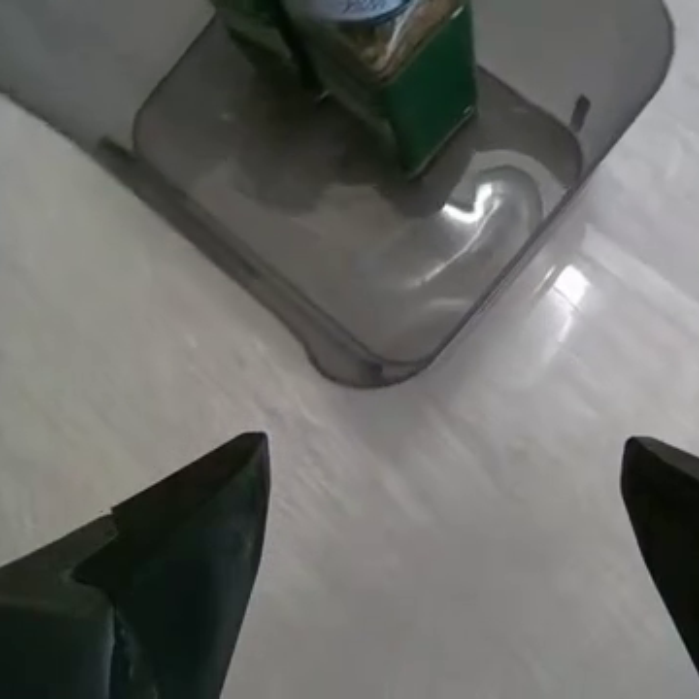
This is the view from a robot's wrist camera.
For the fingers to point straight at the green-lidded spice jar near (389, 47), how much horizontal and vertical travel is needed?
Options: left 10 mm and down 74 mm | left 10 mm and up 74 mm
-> left 10 mm and up 74 mm
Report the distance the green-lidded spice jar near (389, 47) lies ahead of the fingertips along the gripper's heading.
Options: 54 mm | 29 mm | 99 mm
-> 99 mm
